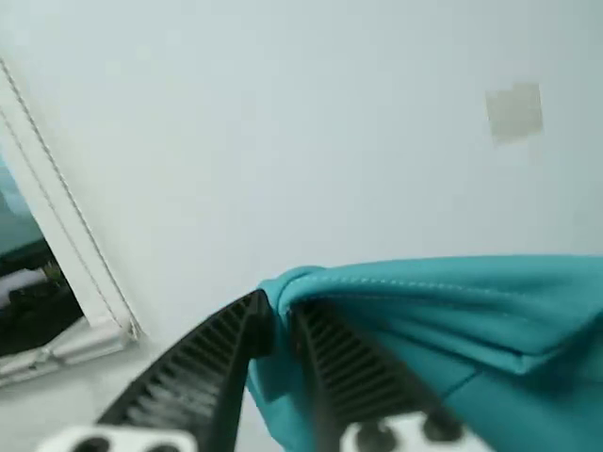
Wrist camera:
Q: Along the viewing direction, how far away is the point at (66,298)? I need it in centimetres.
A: 66.8 centimetres
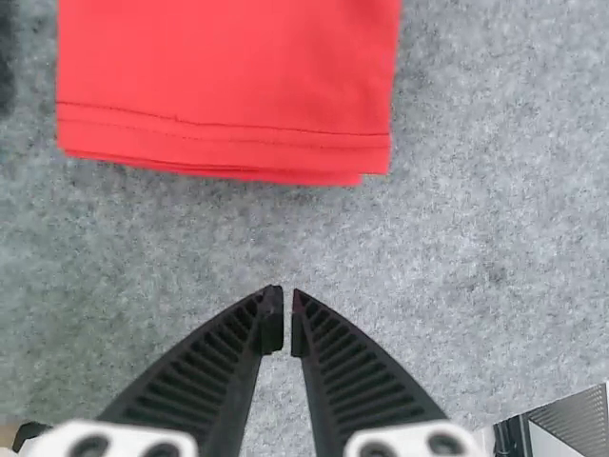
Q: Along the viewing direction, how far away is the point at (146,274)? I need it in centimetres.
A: 20.9 centimetres
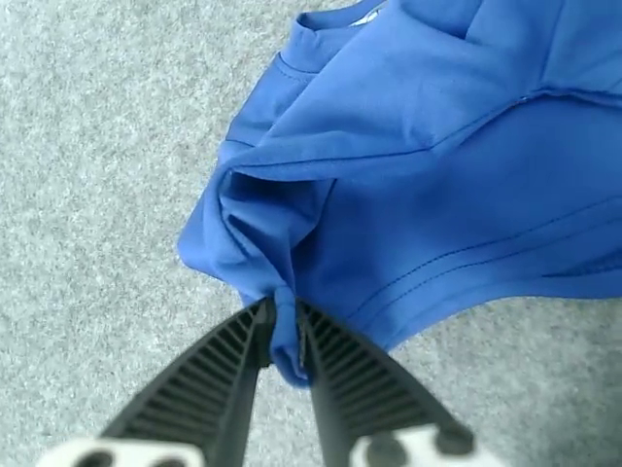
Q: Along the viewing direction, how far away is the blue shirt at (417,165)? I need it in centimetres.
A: 18.1 centimetres
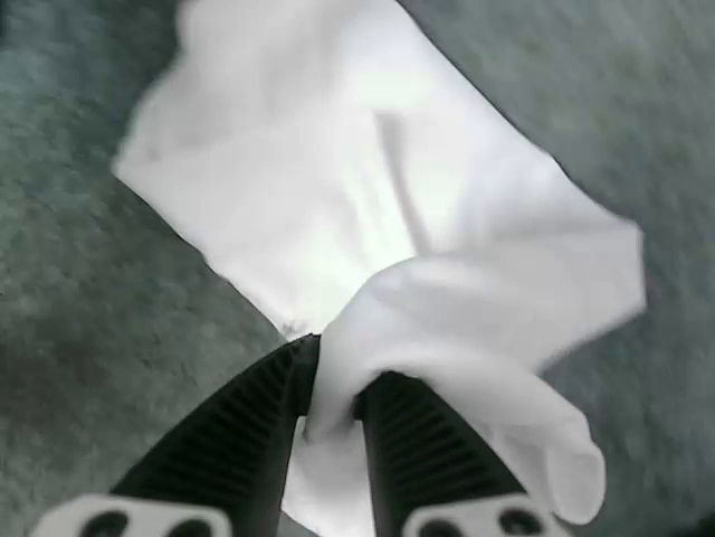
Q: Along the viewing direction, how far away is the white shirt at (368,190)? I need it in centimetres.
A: 19.8 centimetres
